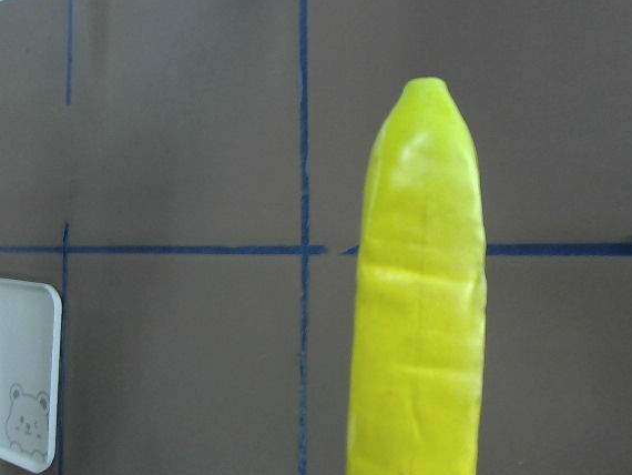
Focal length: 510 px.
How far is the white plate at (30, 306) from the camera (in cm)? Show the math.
True size ≈ 26.8 cm
Opposite edges: (31, 283), (31, 471)
Apparent size = 471 - 283 = 188 px
Distance = focal length × true size / apparent size = 510 × 26.8 / 188 = 72.7 cm
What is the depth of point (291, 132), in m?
0.545
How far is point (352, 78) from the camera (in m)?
0.513
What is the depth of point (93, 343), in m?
0.682
